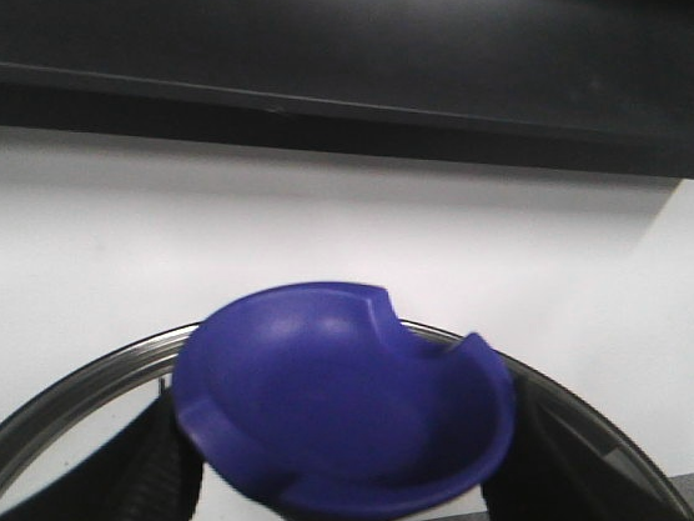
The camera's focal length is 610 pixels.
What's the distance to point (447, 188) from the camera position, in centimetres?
35.6 cm.
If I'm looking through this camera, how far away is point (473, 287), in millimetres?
395 mm.
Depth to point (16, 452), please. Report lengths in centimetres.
15.1 cm.
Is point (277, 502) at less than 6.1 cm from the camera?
No.
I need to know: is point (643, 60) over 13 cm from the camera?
Yes.
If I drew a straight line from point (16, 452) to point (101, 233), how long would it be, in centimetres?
16.0 cm.
